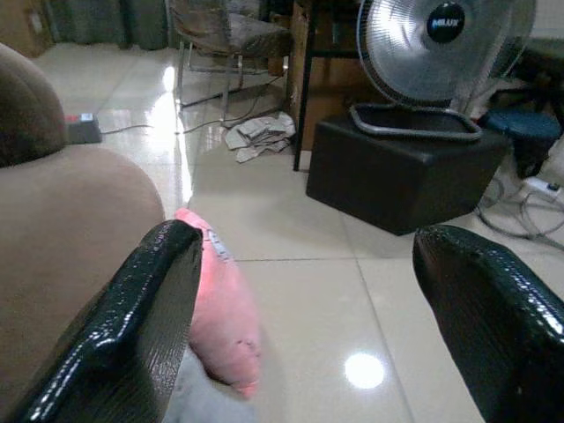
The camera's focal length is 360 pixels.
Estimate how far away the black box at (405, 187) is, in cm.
113.2
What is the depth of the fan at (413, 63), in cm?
97.7
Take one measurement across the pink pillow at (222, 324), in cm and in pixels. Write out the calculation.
Actual size ≈ 30.8 cm
Endpoints: (212, 230), (229, 384)
Apparent size = √((229 − 212)² + (384 − 230)²) = 155 px
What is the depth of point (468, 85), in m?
1.002
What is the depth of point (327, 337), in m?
0.869
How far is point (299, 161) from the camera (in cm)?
140.3
